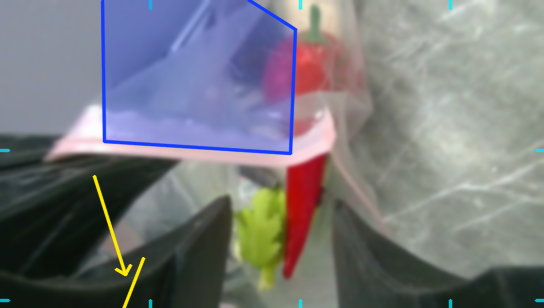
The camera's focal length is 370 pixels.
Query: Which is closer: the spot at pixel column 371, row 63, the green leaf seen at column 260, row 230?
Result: the green leaf seen at column 260, row 230
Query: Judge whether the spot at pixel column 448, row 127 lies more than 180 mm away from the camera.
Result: yes
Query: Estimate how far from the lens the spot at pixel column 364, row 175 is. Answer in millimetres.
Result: roughly 335 mm
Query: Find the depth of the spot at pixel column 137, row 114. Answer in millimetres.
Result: roughly 122 mm
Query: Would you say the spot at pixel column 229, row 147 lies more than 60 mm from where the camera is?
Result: yes
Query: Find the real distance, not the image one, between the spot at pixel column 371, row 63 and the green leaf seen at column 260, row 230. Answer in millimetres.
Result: roughly 189 mm
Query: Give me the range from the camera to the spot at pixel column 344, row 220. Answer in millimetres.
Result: roughly 114 mm
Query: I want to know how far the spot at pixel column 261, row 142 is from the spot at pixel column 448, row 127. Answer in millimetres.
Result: roughly 229 mm
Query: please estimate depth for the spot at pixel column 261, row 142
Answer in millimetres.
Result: roughly 128 mm
